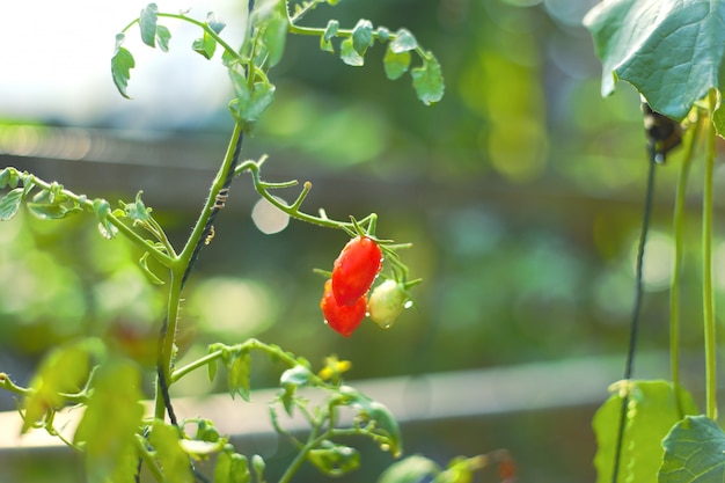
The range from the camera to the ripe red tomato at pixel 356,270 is 0.601 meters.
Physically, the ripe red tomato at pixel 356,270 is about 0.034 meters in length.
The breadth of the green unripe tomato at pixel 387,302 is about 0.017 meters.
